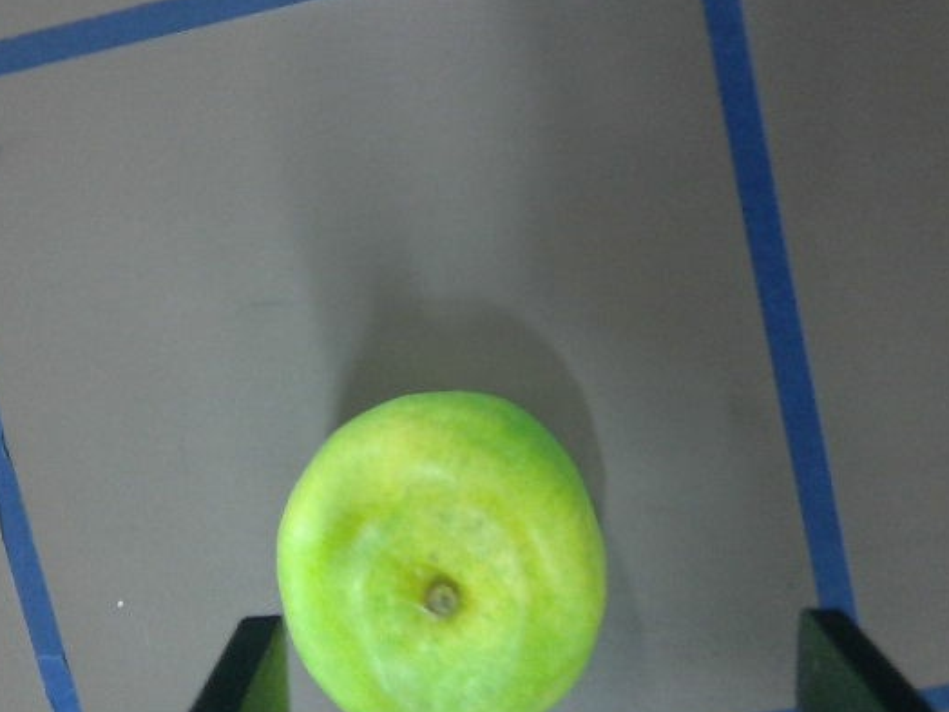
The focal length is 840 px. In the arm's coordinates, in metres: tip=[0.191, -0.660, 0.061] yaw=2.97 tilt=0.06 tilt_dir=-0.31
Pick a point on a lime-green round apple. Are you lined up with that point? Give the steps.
Lime-green round apple: at (440, 548)
Spot straight below the gripper: (535, 573)
Error right in the image ≈ -0.021 m
Error up in the image ≈ 0.005 m
Image right, in the arm's axes = (cos(yaw), sin(yaw)) = (cos(2.97), sin(2.97)) = (-0.985, 0.171)
Image up, in the arm's axes = (-sin(yaw), cos(yaw)) = (-0.171, -0.985)
Move = error right * image right + error up * image up = -0.021 * (-0.985, 0.171) + 0.005 * (-0.171, -0.985) = (0.020, -0.009) m
Goal = tip + move = (0.191, -0.660) + (0.020, -0.009) = (0.211, -0.669) m
Length of the move = sqrt(0.020^2 + (-0.009)^2) = 0.022 m
Lined up (within 0.02 m)? 0.022 >= 0.02, so no
